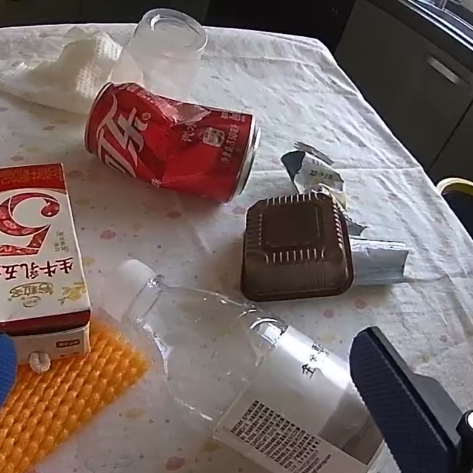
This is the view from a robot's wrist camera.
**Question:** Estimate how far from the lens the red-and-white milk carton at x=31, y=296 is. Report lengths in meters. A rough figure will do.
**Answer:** 0.17 meters

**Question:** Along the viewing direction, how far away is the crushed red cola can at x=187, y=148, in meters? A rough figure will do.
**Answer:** 0.26 meters

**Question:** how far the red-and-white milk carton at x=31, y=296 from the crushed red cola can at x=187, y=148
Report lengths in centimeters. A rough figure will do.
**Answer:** 14 centimeters

